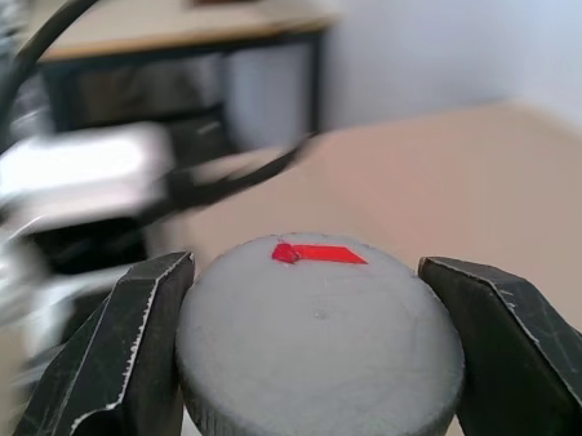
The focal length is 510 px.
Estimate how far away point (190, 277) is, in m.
0.099
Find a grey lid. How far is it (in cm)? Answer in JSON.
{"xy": [320, 368], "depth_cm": 7.8}
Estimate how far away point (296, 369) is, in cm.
7.7
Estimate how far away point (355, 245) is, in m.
0.104
